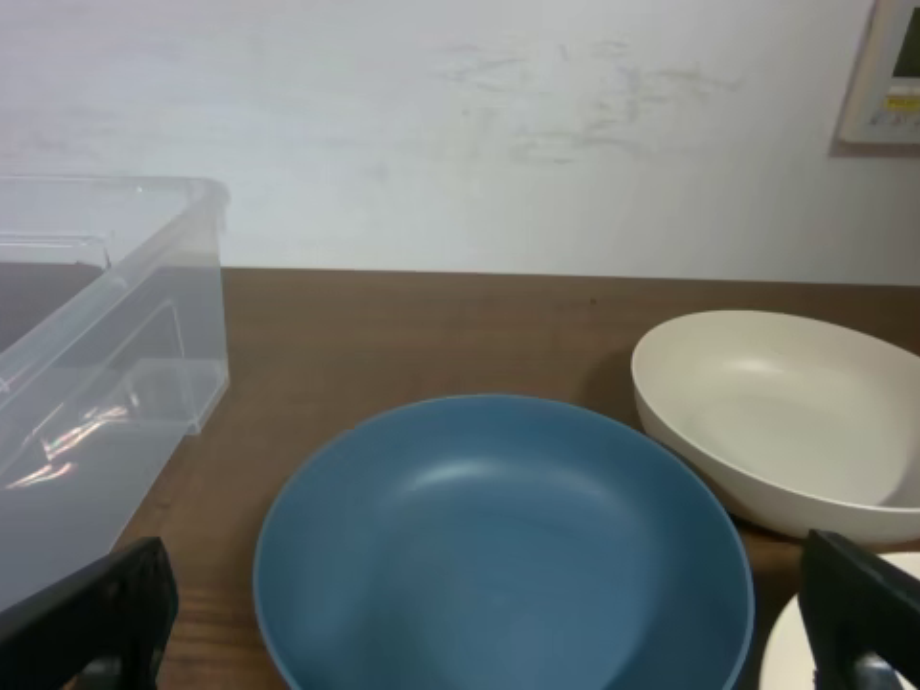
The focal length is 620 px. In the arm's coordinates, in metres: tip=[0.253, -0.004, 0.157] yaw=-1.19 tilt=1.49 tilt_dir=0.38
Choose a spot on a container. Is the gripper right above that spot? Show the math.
Container: at (45, 342)
Where the gripper would land: below the picture
Error right in the picture ≈ -0.157 m
Error up in the picture ≈ 0.128 m
Picture right, in the arm's axes = (cos(yaw), sin(yaw)) = (cos(-1.19), sin(-1.19)) = (0.372, -0.928)
Picture up, in the arm's axes = (-sin(yaw), cos(yaw)) = (0.928, 0.372)
Move = error right · picture right + error up · picture up = -0.157 · (0.372, -0.928) + 0.128 · (0.928, 0.372) = (0.060, 0.193) m
Goal = tip + move = (0.253, -0.004) + (0.060, 0.193) = (0.313, 0.189) m
Distance to move = √(0.060² + 0.193²) = 0.202 m
Lined up (within 0.02 m)? 0.202 ≥ 0.02, so no
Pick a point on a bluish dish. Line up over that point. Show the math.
Bluish dish: at (501, 552)
Where the gripper would land: below the picture
Error right in the picture ≈ 0.018 m
Error up in the picture ≈ 0.158 m
Picture right, in the arm's axes = (cos(yaw), sin(yaw)) = (cos(-1.19), sin(-1.19)) = (0.372, -0.928)
Picture up, in the arm's axes = (-sin(yaw), cos(yaw)) = (0.928, 0.372)
Move = error right · picture right + error up · picture up = 0.018 · (0.372, -0.928) + 0.158 · (0.928, 0.372) = (0.153, 0.042) m
Goal = tip + move = (0.253, -0.004) + (0.153, 0.042) = (0.406, 0.038) m
Distance to move = √(0.153² + 0.042²) = 0.159 m
Lined up to begin with (within 0.02 m)? 0.159 ≥ 0.02, so no
